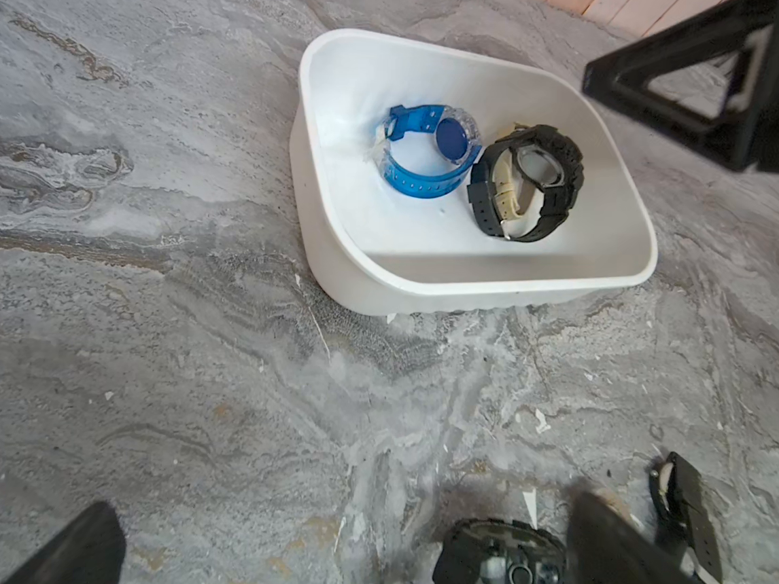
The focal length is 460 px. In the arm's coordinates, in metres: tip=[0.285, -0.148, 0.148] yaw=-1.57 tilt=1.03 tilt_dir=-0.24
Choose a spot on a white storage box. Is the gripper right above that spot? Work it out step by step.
White storage box: pixel (398, 253)
Spot straight below the gripper: (233, 526)
Gap right in the image ≈ 0.087 m
Gap up in the image ≈ 0.144 m
Image right, in the arm's axes = (cos(yaw), sin(yaw)) = (cos(-1.57), sin(-1.57)) = (0.001, -1.000)
Image up, in the arm's axes = (-sin(yaw), cos(yaw)) = (1.000, 0.001)
Move = gap right · image right + gap up · image up = 0.087 · (0.001, -1.000) + 0.144 · (1.000, 0.001) = (0.144, -0.087) m
Goal = tip + move = (0.285, -0.148) + (0.144, -0.087) = (0.429, -0.235) m
Length of the move = √(0.144² + (-0.087)²) = 0.168 m
Lined up (within 0.02 m)? 0.168 ≥ 0.02, so no
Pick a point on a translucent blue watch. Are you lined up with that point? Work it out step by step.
Translucent blue watch: pixel (439, 120)
Spot straight below the gripper: (233, 526)
Gap right in the image ≈ 0.111 m
Gap up in the image ≈ 0.236 m
Image right, in the arm's axes = (cos(yaw), sin(yaw)) = (cos(-1.57), sin(-1.57)) = (0.001, -1.000)
Image up, in the arm's axes = (-sin(yaw), cos(yaw)) = (1.000, 0.001)
Move = gap right · image right + gap up · image up = 0.111 · (0.001, -1.000) + 0.236 · (1.000, 0.001) = (0.236, -0.111) m
Goal = tip + move = (0.285, -0.148) + (0.236, -0.111) = (0.521, -0.259) m
Length of the move = √(0.236² + (-0.111)²) = 0.261 m
Lined up (within 0.02 m)? 0.261 ≥ 0.02, so no
